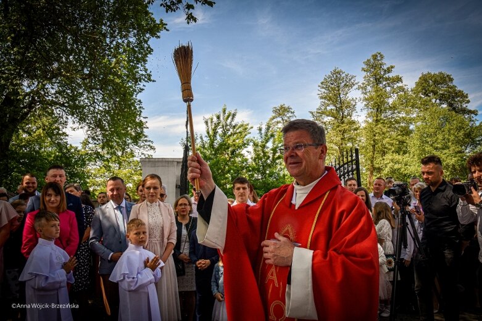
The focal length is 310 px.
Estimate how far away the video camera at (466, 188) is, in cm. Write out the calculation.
Opposite edges: (452, 191), (477, 185)
Real size ~ 34.0 cm
Size in the image = sqrt((477 - 452)**2 + (191 - 185)**2) = 26 px
Depth = focal length * real size / size in the image = 310 * 34.0 / 26 = 405.4 cm
